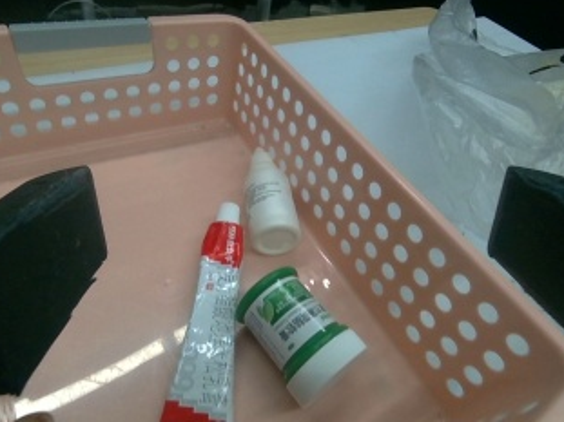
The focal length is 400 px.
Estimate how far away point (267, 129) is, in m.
0.276
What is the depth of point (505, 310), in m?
0.154
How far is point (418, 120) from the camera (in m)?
0.379
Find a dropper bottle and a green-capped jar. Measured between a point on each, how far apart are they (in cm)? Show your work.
Dropper bottle: at (269, 209), depth ≈ 23.0 cm
Green-capped jar: at (301, 337), depth ≈ 17.3 cm
Offset in the image plane ≈ 5.8 cm
Depth offset = 23.0 − 17.3 = 5.7 cm
Distance = √(offset in the image plane² + depth offset²) = √(5.8² + 5.7²) = 8.1 cm
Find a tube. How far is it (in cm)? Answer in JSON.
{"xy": [207, 341], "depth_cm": 18.9}
